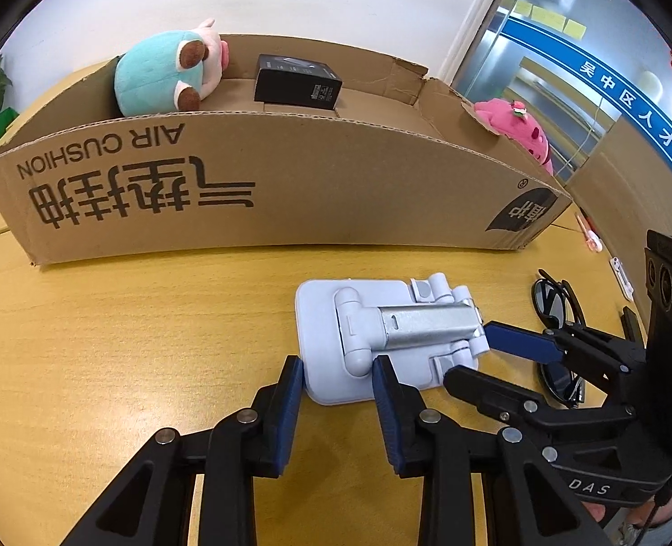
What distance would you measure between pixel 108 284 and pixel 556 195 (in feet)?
1.087

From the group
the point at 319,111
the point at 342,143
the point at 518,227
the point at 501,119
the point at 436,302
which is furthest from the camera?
the point at 501,119

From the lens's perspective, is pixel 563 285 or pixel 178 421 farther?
pixel 563 285

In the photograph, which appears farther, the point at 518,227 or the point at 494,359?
the point at 518,227

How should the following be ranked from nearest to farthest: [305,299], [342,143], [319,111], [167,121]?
[167,121], [342,143], [305,299], [319,111]

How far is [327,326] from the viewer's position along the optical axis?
0.426 feet

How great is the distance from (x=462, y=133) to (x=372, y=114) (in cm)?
12.8

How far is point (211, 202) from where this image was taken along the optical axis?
0.123 metres

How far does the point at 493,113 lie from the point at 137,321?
2.264ft

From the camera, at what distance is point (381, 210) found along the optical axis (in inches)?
6.17

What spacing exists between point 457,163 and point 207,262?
0.152 m

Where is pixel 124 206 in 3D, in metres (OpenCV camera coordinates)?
(-0.104, -0.035, 0.104)

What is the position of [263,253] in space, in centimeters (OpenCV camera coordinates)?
(-4.3, -1.2, 16.3)

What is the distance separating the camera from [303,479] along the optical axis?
9.9cm

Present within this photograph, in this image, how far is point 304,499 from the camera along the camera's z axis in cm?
9.3

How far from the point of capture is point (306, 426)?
11.5 cm

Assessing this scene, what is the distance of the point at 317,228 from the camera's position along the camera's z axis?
15.8cm

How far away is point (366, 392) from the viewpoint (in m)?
0.120

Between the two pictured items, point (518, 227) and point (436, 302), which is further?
point (518, 227)

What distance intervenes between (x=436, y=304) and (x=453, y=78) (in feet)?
3.724

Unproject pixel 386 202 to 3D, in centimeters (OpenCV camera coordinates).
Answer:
(2.9, -4.0, 15.2)

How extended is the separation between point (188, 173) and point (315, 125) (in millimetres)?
59

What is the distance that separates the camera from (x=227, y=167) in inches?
4.30
